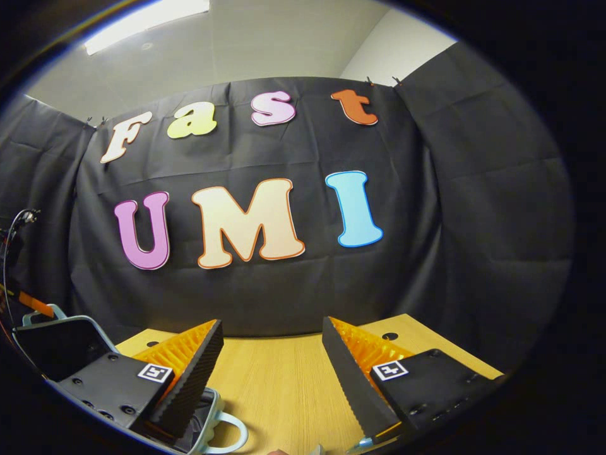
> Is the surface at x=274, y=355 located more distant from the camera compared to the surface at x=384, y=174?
No
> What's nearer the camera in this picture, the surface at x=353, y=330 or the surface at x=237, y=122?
The surface at x=353, y=330
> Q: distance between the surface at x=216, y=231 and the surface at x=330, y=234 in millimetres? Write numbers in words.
Three hundred seventy-six millimetres
